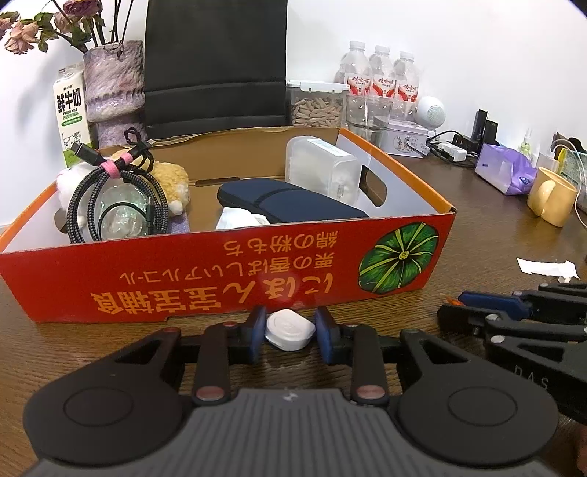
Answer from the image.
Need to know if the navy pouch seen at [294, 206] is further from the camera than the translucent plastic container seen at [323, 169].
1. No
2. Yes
1.
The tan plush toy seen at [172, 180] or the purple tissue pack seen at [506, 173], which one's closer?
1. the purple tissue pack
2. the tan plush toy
2.
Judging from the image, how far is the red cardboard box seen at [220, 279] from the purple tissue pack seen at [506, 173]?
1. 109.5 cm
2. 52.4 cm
2.
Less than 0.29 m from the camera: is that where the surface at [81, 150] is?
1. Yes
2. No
1.
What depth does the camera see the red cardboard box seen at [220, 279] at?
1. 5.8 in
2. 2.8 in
1.
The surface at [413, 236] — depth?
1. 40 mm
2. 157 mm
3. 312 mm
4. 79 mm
2.
